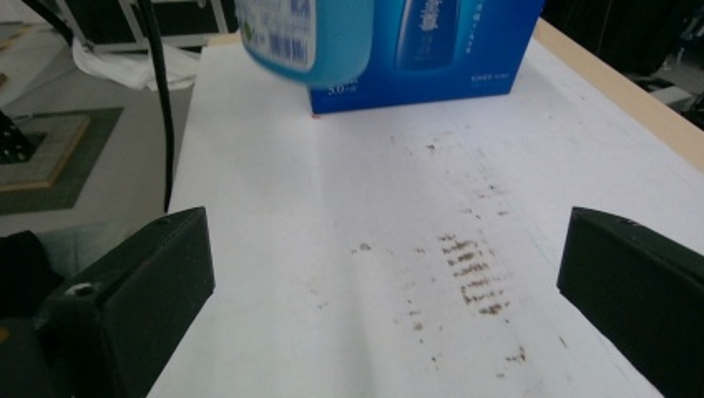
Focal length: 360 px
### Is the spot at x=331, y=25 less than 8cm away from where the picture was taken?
no

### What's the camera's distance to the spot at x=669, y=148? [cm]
37.2cm

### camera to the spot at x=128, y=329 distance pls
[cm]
6.0cm

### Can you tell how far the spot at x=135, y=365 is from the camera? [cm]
6.1cm

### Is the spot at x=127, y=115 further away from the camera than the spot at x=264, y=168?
yes

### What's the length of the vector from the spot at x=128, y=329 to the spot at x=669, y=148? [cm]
48.8cm

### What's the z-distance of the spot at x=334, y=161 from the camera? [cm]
36.2cm

